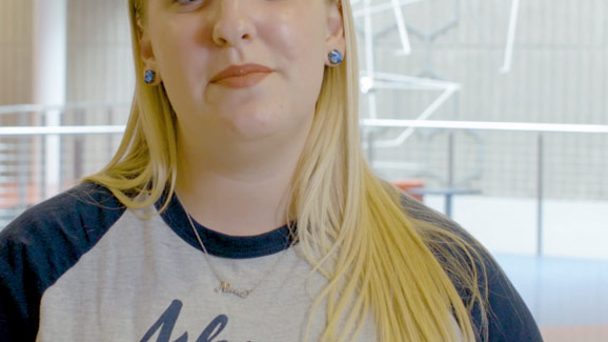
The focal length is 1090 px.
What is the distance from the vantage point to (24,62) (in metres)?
13.6

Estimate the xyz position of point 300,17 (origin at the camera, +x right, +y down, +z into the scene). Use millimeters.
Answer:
(-4, -176, 1251)

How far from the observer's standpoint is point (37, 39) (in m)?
11.6

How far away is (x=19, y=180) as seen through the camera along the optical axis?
685 cm

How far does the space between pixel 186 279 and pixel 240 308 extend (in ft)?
0.23

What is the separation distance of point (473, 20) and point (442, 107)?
1.05 metres

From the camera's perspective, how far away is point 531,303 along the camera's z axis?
6.07 metres

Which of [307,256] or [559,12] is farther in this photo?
[559,12]

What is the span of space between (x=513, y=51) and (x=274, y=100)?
11.6m

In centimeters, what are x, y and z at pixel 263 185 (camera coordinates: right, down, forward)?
(-5, 2, 129)

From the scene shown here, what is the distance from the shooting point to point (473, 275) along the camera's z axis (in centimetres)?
132

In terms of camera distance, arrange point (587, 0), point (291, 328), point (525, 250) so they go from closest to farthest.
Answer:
point (291, 328) → point (525, 250) → point (587, 0)

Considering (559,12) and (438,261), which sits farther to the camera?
(559,12)

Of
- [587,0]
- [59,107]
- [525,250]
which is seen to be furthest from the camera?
[587,0]

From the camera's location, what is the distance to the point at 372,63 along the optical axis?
41.7 feet

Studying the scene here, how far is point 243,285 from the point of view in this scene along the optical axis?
122 centimetres

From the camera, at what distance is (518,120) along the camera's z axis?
41.4 ft

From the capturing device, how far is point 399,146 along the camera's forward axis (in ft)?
40.9

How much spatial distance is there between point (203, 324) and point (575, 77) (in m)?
11.6

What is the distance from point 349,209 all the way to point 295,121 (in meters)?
0.13

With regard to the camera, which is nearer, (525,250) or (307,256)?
(307,256)

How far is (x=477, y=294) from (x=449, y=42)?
1154 centimetres

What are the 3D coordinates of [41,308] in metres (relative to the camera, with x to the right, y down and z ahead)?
(-0.29, 0.15, 1.20)
